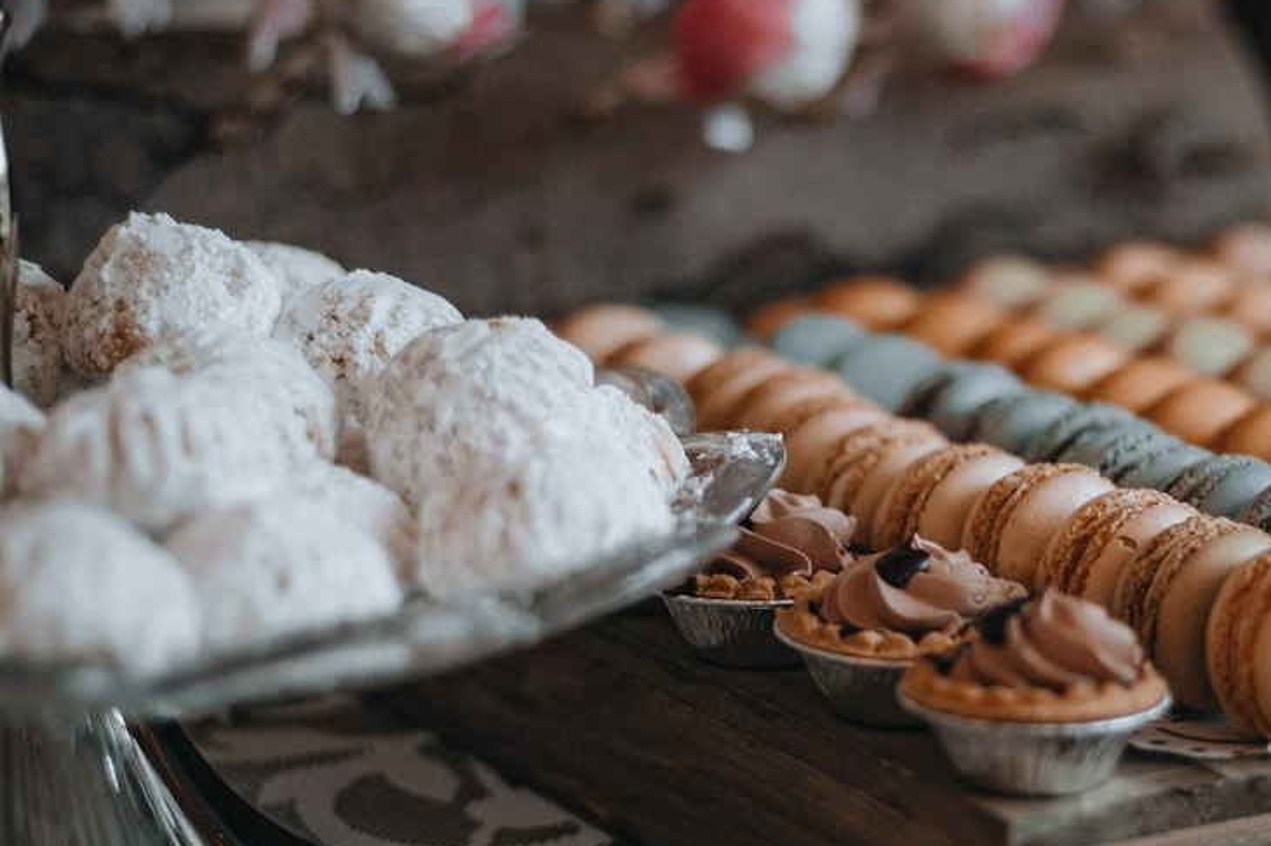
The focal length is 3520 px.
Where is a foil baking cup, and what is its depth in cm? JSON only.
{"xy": [1035, 747], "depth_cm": 61.7}
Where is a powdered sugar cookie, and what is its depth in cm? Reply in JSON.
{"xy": [281, 571], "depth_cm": 57.6}
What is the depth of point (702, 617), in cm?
69.4
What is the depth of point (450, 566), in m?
0.600
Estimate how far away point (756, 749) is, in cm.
69.3
